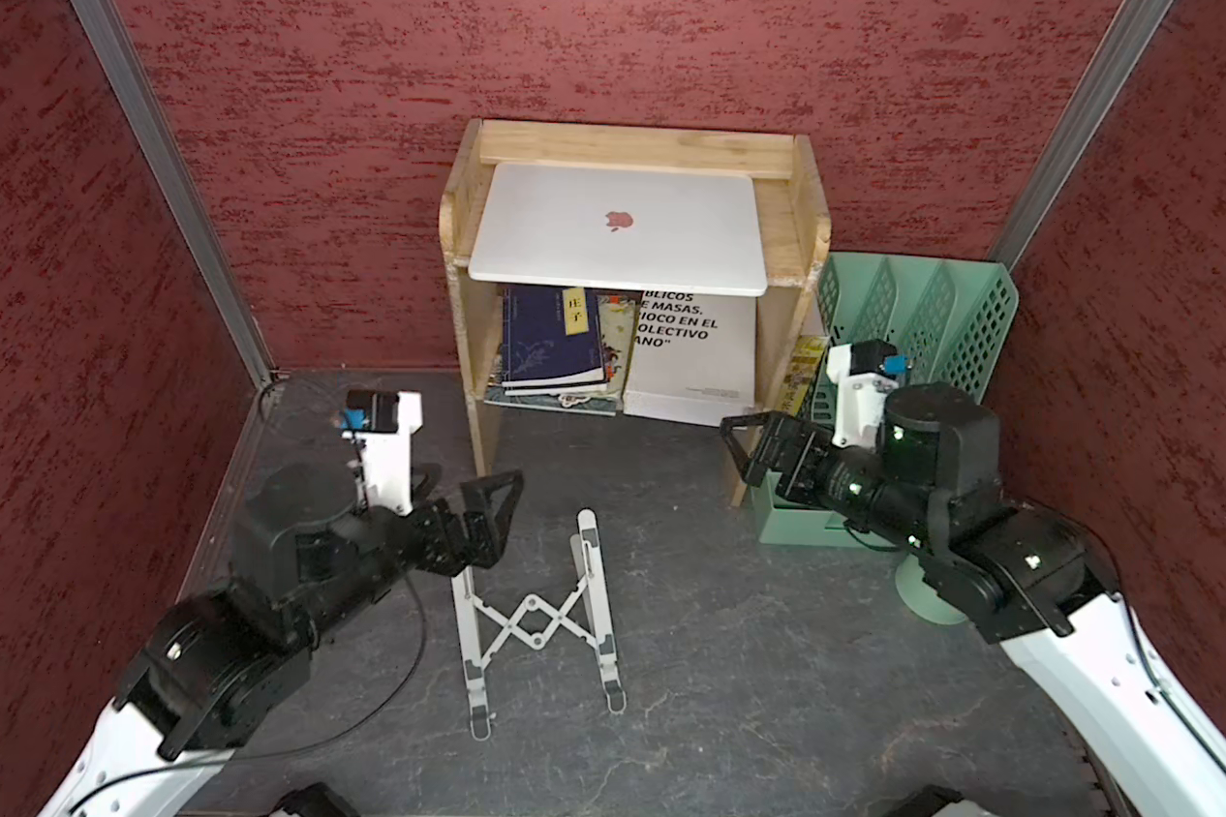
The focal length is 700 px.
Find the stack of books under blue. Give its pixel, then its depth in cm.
(564, 348), 92.3 cm
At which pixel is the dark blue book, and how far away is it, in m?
(551, 333), 0.950 m
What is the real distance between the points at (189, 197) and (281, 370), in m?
0.348
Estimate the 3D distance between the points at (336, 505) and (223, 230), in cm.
81.8
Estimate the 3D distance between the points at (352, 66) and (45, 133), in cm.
34.0
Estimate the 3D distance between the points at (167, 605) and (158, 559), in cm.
7.8
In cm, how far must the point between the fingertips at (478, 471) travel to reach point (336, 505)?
20.4
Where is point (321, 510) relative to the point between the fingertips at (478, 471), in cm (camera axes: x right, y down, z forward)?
-6.7, 1.3, -19.9
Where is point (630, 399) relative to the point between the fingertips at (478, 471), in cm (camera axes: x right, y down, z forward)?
15.7, -7.9, 27.0
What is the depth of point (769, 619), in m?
0.947
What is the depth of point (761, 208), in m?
0.804
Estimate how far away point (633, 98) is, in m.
0.893
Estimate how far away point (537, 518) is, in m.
1.046
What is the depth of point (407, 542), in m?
0.514
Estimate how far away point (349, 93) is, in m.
0.883
